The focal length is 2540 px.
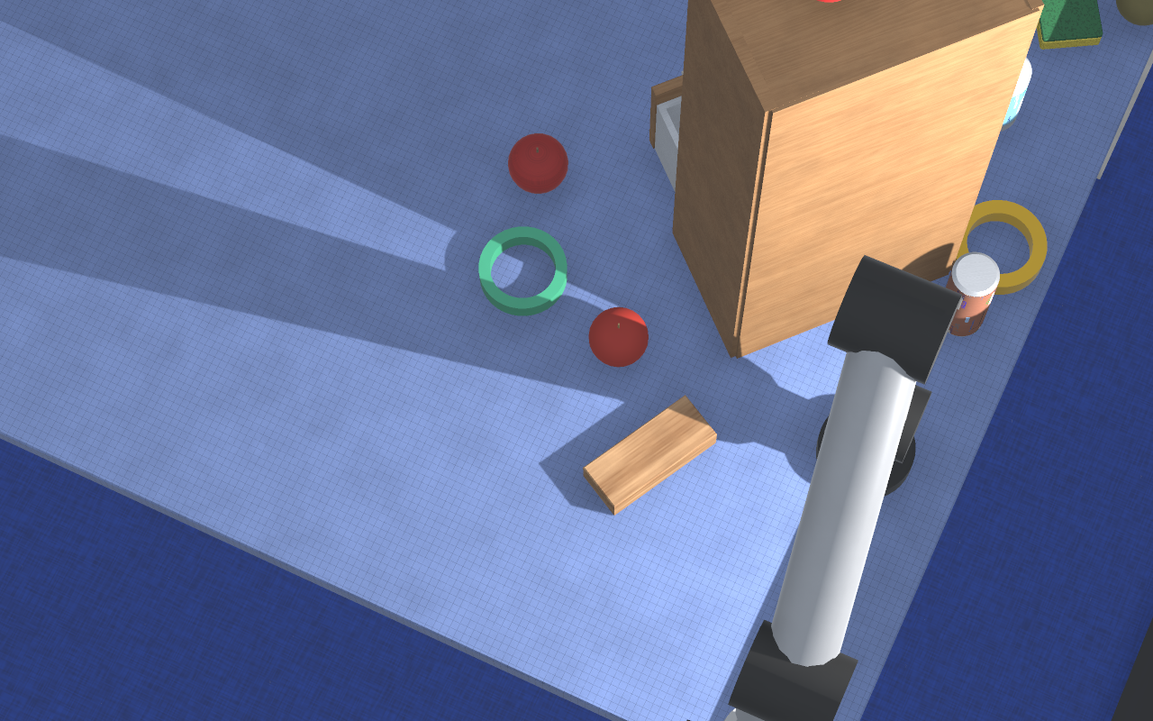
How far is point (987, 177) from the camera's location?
2.981 m

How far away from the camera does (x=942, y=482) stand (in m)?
2.854

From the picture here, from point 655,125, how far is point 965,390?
1.532 feet

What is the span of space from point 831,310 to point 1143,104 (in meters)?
1.287

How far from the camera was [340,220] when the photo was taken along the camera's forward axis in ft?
9.744

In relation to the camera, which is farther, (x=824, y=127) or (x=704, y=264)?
(x=704, y=264)

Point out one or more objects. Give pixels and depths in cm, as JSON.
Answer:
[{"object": "can", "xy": [975, 290], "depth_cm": 278.9}]

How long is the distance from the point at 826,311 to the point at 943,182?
0.939 ft

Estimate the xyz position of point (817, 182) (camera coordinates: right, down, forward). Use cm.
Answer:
(23.7, -17.5, 249.8)

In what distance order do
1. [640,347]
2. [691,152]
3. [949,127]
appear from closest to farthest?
[949,127] < [691,152] < [640,347]

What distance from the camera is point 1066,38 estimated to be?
3.013 meters

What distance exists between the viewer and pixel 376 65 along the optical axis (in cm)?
303.8

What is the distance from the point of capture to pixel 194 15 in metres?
3.063

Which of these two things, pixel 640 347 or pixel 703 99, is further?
pixel 640 347

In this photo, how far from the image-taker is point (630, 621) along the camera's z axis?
2.803 metres

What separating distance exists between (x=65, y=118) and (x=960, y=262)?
1.070m

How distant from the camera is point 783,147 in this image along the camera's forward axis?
7.803 feet

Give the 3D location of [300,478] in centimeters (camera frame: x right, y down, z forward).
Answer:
(-31.2, 13.3, 286.3)
